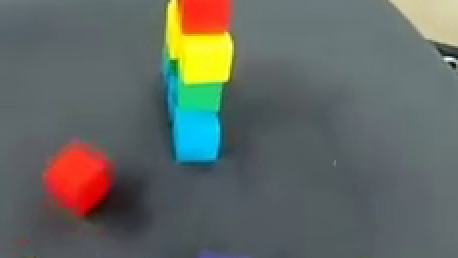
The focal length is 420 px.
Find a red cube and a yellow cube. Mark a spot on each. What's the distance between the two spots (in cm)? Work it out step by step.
Red cube: pixel (79, 175), depth ≈ 25.3 cm
Yellow cube: pixel (205, 55), depth ≈ 27.0 cm
Gap across the image ≈ 10.9 cm
Depth gap = 27.0 − 25.3 = 1.7 cm
Total distance = √(gap across the image² + depth gap²) = √(10.9² + 1.7²) = 11.0 cm
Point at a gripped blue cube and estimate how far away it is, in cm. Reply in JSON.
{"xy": [195, 131], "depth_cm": 29.6}
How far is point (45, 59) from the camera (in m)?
0.387
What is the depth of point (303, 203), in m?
0.287
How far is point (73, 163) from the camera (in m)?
0.259
